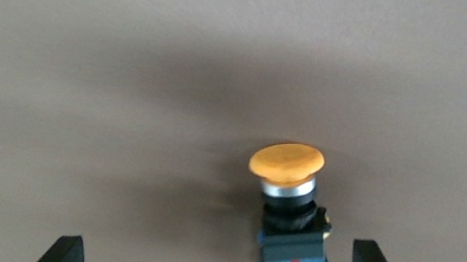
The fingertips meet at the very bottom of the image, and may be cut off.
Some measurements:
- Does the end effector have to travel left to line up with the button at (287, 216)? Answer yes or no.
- No
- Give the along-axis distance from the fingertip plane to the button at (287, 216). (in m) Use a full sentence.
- The button at (287, 216) lies ahead of the gripper tips, along the gripper axis, by 0.07 m.
